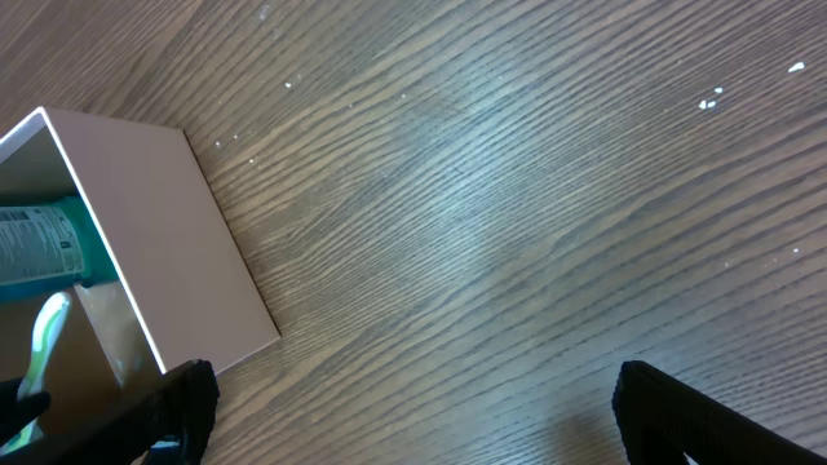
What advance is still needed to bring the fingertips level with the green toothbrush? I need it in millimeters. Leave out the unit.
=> 124
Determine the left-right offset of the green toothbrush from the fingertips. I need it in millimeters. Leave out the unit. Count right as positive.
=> -209
